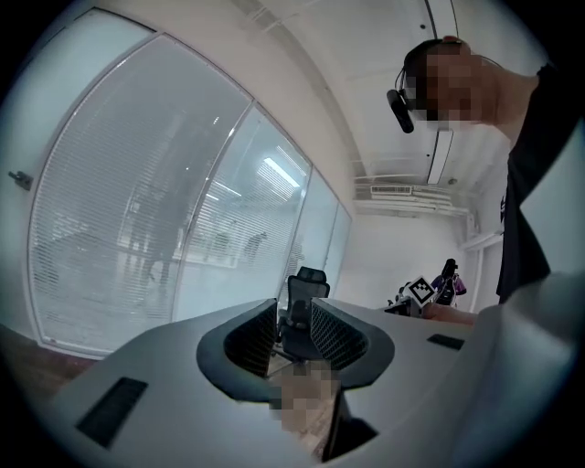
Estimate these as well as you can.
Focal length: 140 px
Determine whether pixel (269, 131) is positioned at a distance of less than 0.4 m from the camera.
no
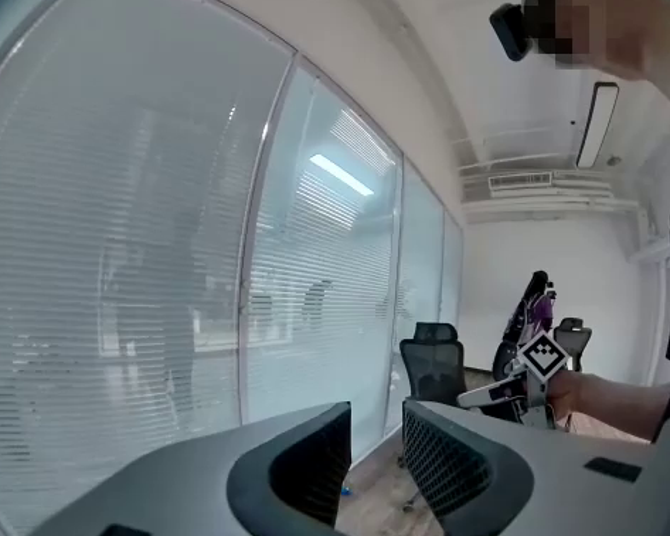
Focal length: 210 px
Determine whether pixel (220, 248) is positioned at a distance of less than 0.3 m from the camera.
no
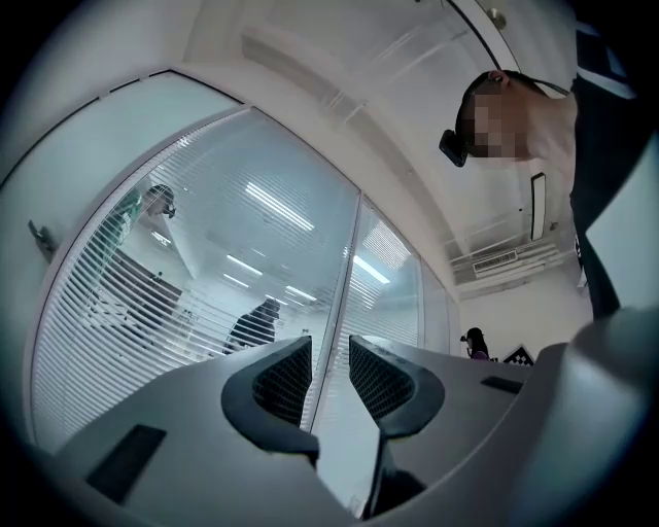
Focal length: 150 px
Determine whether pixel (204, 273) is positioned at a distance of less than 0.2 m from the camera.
no
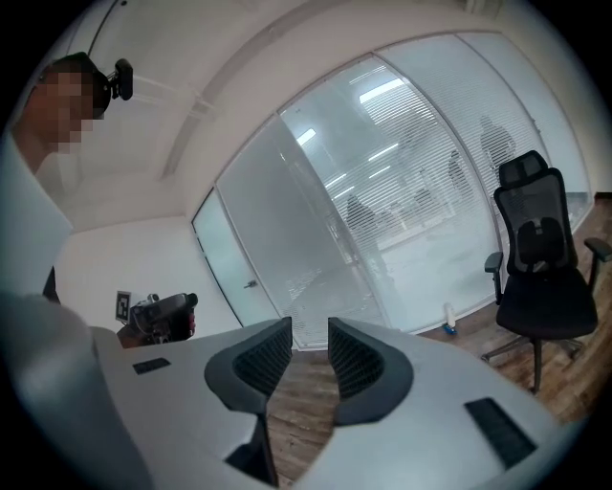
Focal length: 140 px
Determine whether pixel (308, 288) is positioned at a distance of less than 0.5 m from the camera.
no
